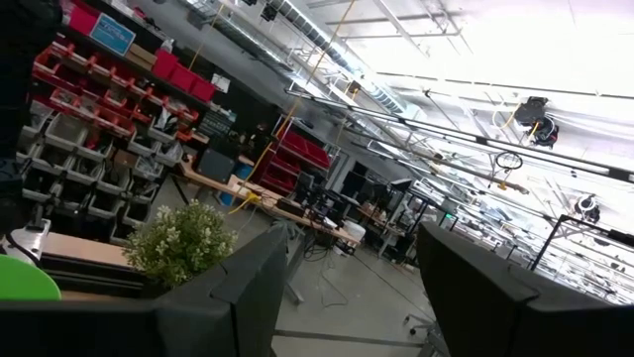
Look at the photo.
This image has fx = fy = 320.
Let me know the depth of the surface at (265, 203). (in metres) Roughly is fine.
Approx. 2.4 m.
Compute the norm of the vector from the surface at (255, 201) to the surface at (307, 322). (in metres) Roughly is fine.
Approx. 1.1 m.
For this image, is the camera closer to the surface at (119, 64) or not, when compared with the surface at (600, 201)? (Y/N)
Y.
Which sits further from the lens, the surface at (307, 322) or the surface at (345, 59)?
The surface at (345, 59).
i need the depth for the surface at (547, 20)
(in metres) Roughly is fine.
Approx. 2.5 m.
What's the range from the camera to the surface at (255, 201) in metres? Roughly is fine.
Approx. 2.3 m.
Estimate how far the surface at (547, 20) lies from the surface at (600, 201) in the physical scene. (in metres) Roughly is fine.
Approx. 2.8 m.
